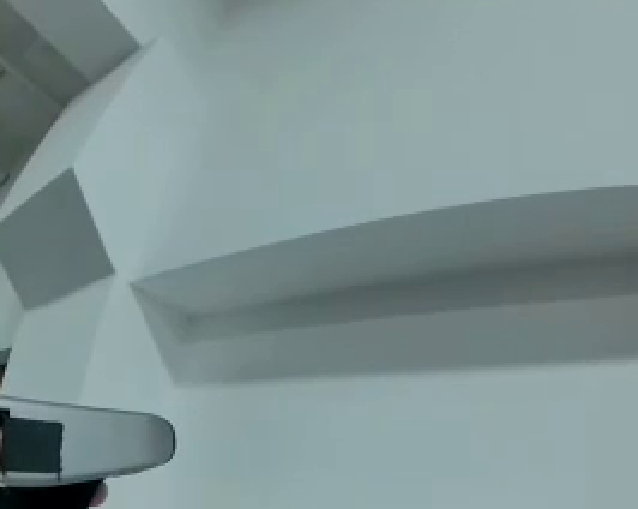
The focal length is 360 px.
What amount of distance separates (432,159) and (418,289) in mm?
192

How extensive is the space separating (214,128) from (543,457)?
32.96 inches

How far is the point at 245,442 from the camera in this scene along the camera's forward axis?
20.21 inches

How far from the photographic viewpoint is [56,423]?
4.33 inches

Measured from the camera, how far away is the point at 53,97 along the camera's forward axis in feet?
6.269

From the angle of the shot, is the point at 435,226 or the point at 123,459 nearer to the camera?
the point at 123,459

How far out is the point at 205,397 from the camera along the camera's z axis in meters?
0.595

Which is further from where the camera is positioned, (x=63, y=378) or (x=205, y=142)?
(x=205, y=142)

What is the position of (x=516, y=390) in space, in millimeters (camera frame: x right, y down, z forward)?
(260, 164, 410)

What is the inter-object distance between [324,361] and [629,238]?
1.555 feet

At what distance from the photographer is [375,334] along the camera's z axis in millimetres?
535

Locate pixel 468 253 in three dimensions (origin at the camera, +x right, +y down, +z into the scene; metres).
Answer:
(0.206, -0.007, 0.487)

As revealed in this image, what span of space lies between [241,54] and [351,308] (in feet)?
2.722

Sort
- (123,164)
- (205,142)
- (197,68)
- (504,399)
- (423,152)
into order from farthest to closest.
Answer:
1. (197,68)
2. (205,142)
3. (123,164)
4. (423,152)
5. (504,399)

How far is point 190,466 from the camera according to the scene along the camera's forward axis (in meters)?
0.526

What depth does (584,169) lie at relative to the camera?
1.241 feet

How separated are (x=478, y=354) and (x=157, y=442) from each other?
0.435 metres

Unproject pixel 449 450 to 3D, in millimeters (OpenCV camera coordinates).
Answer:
(171, 242, 398)

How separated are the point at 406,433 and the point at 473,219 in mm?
288

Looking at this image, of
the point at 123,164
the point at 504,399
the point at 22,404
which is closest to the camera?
the point at 22,404

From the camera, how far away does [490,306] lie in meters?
0.490

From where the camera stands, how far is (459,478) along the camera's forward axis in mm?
373

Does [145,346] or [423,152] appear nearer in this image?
[423,152]
